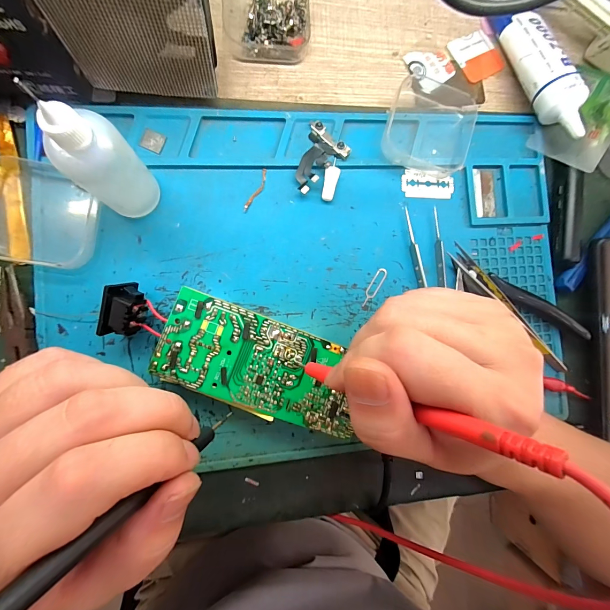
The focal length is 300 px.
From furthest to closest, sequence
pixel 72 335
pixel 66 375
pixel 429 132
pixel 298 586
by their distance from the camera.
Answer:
pixel 298 586, pixel 429 132, pixel 72 335, pixel 66 375

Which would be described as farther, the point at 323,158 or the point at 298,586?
the point at 298,586

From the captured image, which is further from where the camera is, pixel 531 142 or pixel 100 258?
pixel 531 142

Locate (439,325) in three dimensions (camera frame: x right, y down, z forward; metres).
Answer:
(0.052, 0.008, 0.115)

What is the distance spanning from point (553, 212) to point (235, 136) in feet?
0.844

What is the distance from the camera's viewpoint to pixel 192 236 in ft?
0.689

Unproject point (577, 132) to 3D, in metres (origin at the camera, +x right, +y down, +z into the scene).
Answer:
(0.201, -0.127, 0.220)

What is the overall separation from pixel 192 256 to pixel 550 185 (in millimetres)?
288

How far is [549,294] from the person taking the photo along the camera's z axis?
0.241 m

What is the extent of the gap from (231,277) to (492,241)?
0.677ft

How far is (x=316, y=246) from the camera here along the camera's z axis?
0.721ft

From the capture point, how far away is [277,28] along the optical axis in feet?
0.696

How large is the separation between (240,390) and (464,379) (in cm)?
13.0

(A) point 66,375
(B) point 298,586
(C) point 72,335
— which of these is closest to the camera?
(A) point 66,375

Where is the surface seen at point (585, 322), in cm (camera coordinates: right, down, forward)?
(22.5, 1.4, 23.9)

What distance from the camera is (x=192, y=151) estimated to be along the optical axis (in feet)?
0.688

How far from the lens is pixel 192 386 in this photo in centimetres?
18.2

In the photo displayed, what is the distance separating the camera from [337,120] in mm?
222

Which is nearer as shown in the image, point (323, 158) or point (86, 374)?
point (86, 374)

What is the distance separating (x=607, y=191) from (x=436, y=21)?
205 mm

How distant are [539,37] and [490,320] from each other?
0.845 feet

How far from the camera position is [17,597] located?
0.073 meters

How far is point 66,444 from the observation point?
90 mm
